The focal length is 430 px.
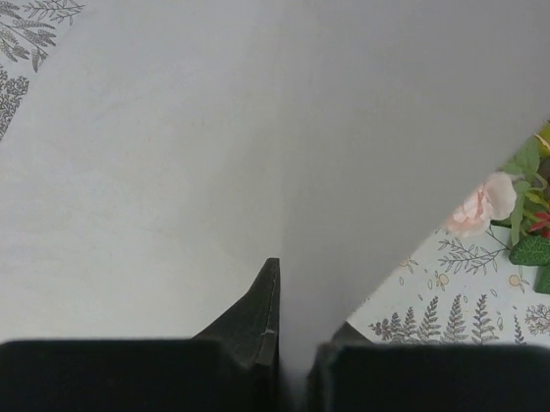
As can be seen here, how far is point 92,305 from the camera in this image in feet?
0.898

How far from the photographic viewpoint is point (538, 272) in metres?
0.313

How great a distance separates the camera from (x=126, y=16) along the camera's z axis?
0.293 m

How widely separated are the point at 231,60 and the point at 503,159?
18.7 centimetres

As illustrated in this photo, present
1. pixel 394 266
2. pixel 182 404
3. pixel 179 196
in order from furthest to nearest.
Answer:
1. pixel 394 266
2. pixel 179 196
3. pixel 182 404

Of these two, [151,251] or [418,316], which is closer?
[151,251]

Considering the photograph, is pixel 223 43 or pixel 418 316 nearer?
pixel 223 43

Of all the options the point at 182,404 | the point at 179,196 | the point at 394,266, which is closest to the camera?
the point at 182,404

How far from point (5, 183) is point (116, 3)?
0.144m

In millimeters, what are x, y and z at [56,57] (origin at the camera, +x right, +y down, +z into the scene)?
(-149, -101, 295)

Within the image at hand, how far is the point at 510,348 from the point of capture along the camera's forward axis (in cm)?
3.3

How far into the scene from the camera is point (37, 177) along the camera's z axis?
28.3 cm

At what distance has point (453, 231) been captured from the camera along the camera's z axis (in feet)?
0.959

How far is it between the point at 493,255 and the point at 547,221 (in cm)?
4.5

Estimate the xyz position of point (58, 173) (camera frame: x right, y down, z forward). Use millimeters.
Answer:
(-142, -21, 282)

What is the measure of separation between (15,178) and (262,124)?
0.168 m

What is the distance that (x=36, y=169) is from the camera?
0.930 feet

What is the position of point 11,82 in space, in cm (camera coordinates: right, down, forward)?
(-18.4, -8.6, 30.1)

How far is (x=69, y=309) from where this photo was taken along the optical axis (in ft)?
0.900

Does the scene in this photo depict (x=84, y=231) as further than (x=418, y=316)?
No

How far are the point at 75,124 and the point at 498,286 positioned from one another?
321mm

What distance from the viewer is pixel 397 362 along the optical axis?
0.105ft

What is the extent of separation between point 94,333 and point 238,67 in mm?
194
